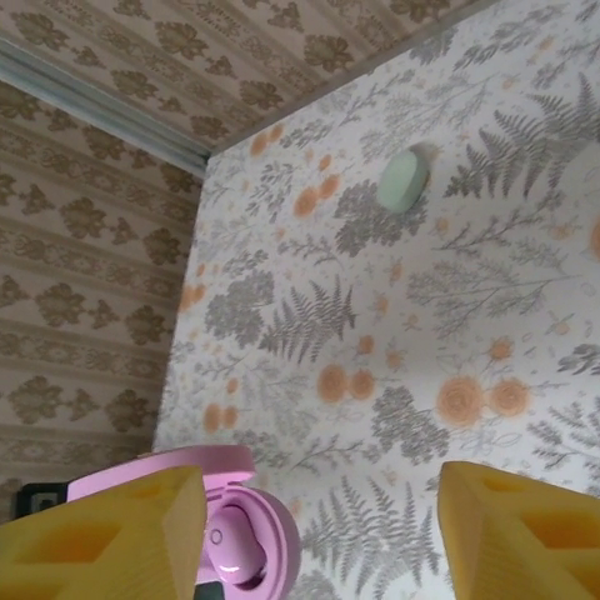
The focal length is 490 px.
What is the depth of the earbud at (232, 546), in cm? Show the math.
Real span ≈ 1.6 cm
Endpoints: (209, 557), (254, 536)
Span in pixels = sqrt((254 - 209)^2 + (557 - 536)^2) = 50 px
Distance = focal length * real span / span in pixels = 490 * 1.6 / 50 = 15.7 cm
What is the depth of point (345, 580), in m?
0.432
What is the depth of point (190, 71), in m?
0.704
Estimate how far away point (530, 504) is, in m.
0.072
